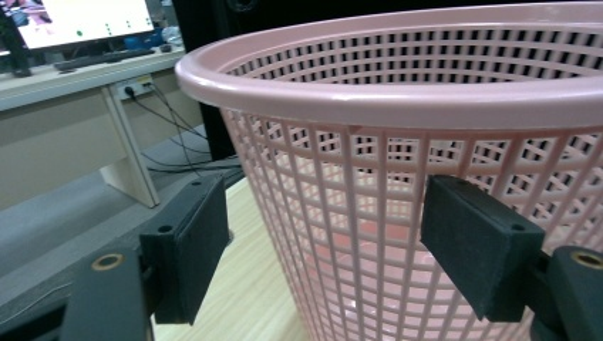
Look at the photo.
Now determine: point (225, 31) or point (77, 22), which is farther from the camera? Answer in JSON. Answer: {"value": "point (77, 22)"}
Based on this photo, what's the distance between point (4, 122) and point (495, 289)? (in m) Answer in JSON. Answer: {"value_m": 1.60}
How far is point (33, 36) from me, looking through this camera? (in m) Answer in JSON. Answer: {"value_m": 1.45}
Is point (495, 289) nearer to the point the photo was taken from than point (4, 122)? Answer in JSON. Answer: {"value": true}
